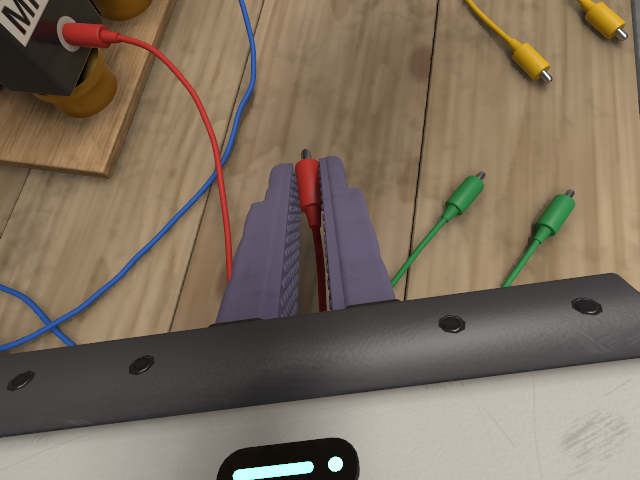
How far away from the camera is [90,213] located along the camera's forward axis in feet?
0.987

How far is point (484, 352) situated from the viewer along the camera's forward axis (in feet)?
0.215

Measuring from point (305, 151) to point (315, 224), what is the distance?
43 mm

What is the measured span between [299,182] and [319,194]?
1.3 centimetres

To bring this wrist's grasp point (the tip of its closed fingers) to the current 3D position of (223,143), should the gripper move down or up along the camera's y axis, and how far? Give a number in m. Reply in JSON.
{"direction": "up", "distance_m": 0.046}

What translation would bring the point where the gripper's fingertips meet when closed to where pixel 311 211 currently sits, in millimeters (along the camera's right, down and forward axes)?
(1, 16, -6)

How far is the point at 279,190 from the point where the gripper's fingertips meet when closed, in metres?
0.041

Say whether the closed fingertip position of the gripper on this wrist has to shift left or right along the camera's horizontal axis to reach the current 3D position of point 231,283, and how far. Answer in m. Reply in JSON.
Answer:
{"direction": "left", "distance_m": 0.020}

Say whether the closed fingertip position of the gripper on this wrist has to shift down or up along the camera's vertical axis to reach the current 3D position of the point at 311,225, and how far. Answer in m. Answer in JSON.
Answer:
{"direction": "down", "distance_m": 0.023}

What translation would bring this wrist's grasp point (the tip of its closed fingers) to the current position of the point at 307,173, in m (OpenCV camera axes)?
(-0.001, -0.004, -0.002)

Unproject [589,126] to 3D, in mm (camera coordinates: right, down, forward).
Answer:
(196, -83, 288)

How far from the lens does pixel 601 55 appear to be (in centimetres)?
30.6

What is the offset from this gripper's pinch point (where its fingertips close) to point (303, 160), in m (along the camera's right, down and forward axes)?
(-0.003, -0.011, 0.001)

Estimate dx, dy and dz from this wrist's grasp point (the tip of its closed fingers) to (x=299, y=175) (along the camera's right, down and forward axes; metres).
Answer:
(-0.005, -0.003, 0.000)

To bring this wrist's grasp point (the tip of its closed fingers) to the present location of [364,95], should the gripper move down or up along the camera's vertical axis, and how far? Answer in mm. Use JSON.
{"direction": "up", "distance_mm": 84}

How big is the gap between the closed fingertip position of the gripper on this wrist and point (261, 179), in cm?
10.0

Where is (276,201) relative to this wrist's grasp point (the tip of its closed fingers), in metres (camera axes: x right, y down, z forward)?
(-0.012, 0.015, -0.047)

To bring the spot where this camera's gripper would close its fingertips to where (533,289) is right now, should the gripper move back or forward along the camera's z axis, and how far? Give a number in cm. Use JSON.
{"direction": "back", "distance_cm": 12.9}

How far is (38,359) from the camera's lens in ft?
0.266
